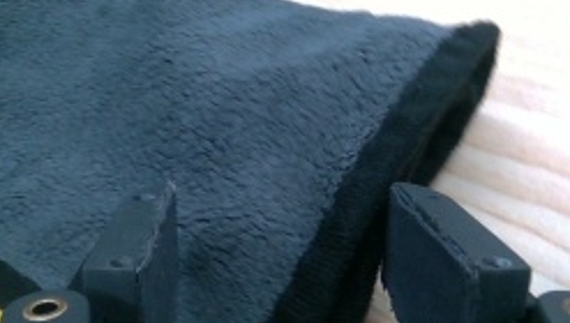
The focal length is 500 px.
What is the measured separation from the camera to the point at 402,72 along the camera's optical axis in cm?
11.4

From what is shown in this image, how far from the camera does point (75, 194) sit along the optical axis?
0.133 metres

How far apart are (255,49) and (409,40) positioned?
4.3cm

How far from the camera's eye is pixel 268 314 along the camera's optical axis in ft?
0.346

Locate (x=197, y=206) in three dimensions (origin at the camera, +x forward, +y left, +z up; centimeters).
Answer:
(12.2, 2.2, -1.1)

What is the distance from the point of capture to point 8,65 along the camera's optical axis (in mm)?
175

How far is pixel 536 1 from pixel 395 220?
13.2 centimetres

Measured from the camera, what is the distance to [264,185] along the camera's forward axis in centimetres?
12.0

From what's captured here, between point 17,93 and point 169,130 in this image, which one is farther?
point 17,93

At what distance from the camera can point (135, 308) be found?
66 mm

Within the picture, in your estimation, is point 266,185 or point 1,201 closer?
point 266,185

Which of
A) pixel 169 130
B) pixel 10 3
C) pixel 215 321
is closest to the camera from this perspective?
pixel 215 321

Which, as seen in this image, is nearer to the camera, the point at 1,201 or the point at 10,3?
the point at 1,201

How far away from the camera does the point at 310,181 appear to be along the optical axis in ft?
0.383

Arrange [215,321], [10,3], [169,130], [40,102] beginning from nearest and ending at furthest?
[215,321] → [169,130] → [40,102] → [10,3]

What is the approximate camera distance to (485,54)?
5.03 inches

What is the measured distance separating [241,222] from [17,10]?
0.435ft

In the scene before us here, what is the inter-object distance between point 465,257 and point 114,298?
48mm

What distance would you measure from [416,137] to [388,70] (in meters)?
0.029

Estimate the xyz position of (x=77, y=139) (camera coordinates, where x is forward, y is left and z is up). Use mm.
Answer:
(148, 63, 7)

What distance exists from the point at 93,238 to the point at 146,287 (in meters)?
0.053

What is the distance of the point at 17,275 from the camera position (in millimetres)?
112

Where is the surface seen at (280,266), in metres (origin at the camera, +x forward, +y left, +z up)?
(0.106, 0.001, -0.022)
